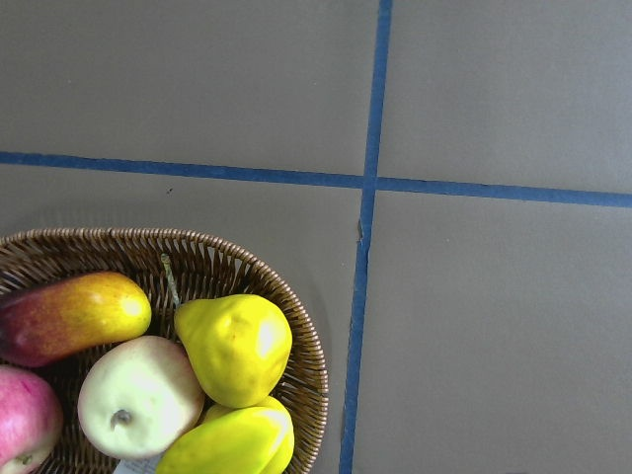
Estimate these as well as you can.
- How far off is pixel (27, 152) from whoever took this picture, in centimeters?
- Depth: 37.8 centimeters.
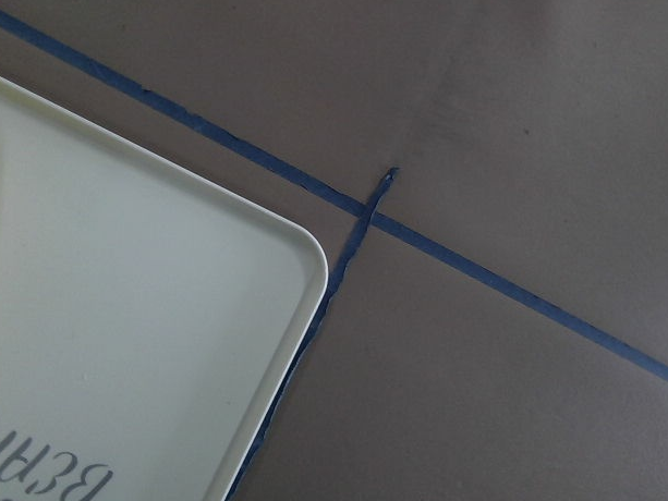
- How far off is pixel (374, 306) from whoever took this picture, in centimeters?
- Depth: 34.4 centimeters.
